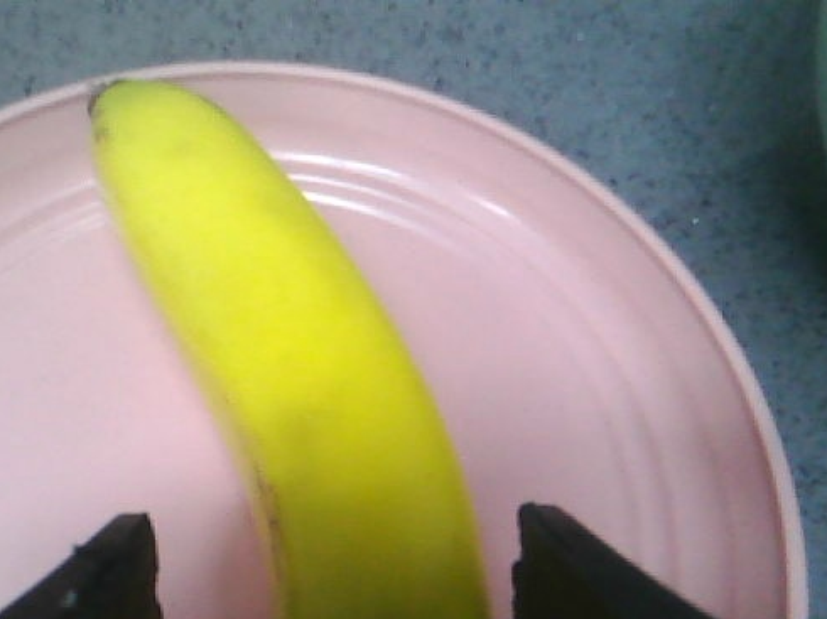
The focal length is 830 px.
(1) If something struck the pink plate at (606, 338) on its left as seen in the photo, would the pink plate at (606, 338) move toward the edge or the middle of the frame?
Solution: The edge.
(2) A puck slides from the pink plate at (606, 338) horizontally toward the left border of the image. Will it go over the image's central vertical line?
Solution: Yes.
